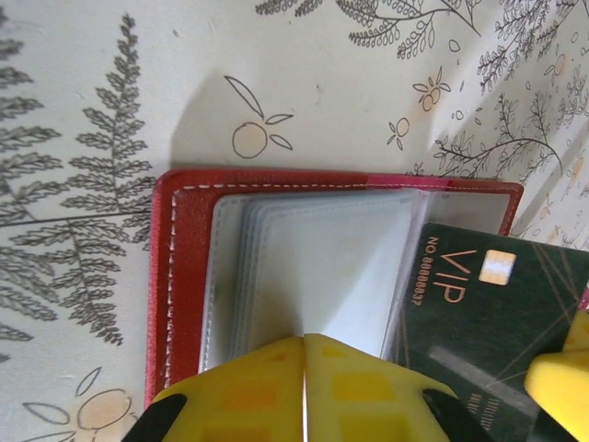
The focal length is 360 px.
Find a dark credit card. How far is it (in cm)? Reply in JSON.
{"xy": [497, 304], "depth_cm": 11.7}
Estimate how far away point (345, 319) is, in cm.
10.5
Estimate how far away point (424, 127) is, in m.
0.114
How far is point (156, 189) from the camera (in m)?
0.067
